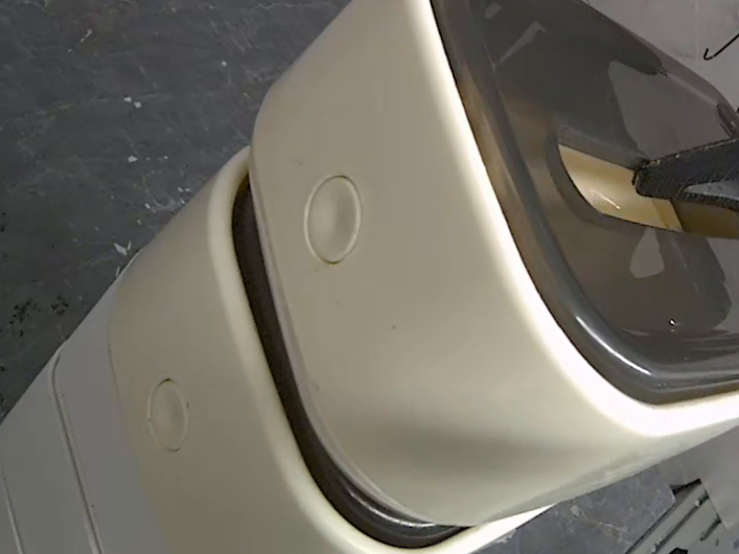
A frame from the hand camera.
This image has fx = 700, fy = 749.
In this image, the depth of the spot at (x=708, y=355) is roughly 6 in.
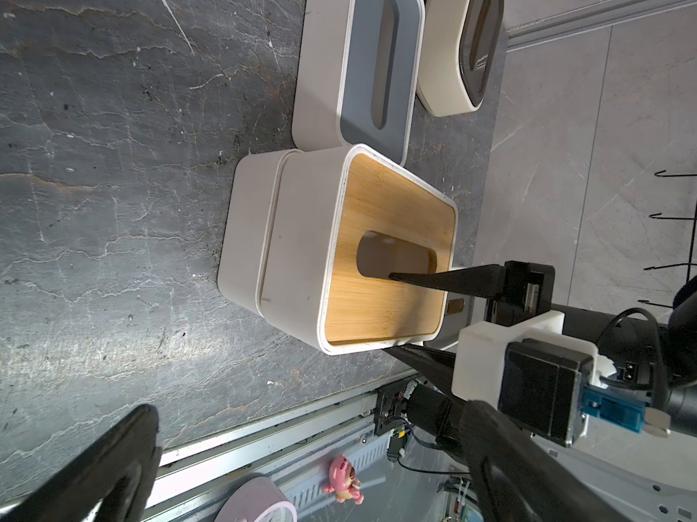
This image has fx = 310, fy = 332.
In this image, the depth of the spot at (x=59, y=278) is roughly 7 in.
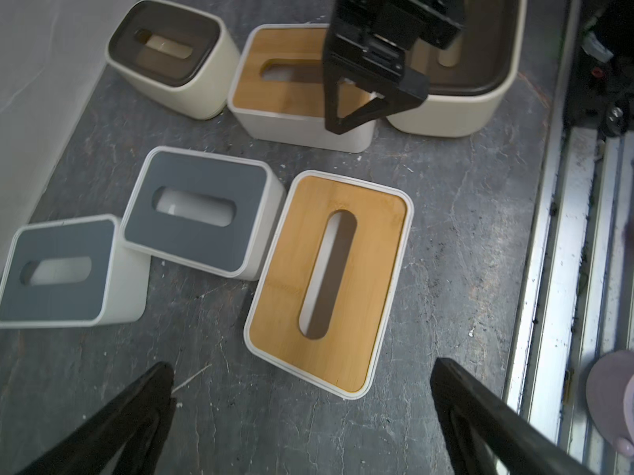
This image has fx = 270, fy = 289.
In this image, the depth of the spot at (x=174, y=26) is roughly 14 in.
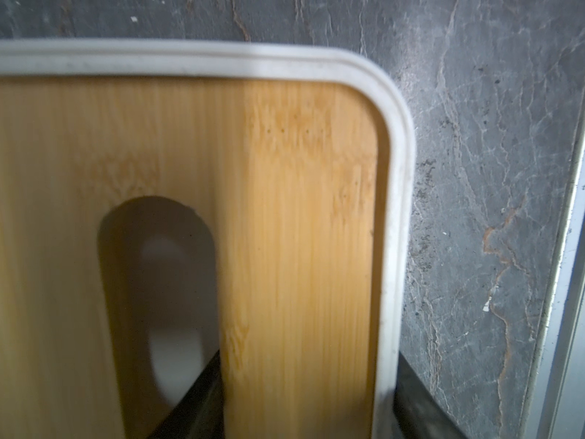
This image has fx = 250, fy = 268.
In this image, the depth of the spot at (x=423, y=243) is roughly 5 in.
